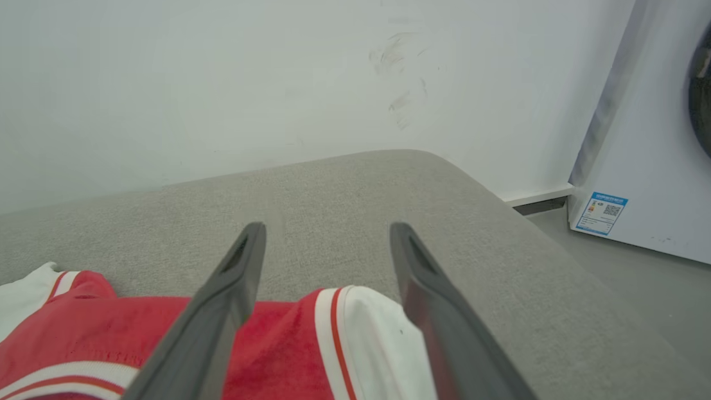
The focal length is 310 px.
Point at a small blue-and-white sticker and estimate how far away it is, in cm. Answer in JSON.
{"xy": [600, 212], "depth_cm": 75.3}
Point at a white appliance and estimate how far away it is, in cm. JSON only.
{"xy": [641, 146], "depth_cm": 63.7}
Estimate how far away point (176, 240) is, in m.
0.318
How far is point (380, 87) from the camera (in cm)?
60.2
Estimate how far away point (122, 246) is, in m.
0.315
